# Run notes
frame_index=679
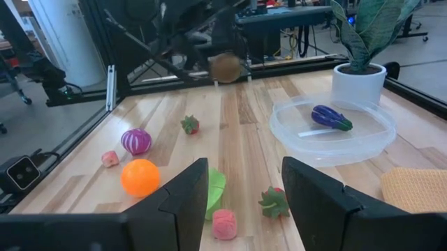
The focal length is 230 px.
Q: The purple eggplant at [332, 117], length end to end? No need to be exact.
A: Approx. 69 millimetres.
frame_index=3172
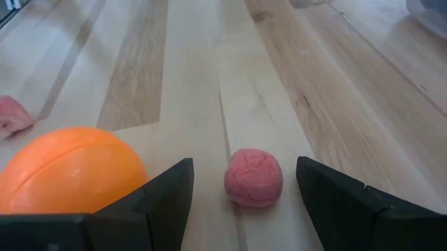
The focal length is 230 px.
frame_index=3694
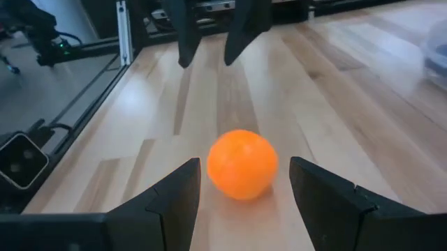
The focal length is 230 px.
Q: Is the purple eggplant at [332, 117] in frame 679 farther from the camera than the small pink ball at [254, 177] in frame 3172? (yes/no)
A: Yes.
